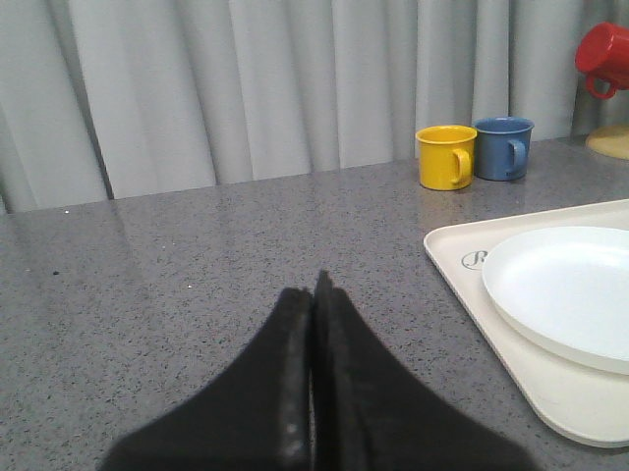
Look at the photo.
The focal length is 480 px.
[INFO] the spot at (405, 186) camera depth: 66.1 centimeters
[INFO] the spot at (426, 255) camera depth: 48.7 centimeters
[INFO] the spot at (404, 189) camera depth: 65.1 centimeters
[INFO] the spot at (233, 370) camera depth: 8.0 centimeters
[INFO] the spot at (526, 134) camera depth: 61.2 centimeters
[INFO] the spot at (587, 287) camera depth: 40.6 centimeters
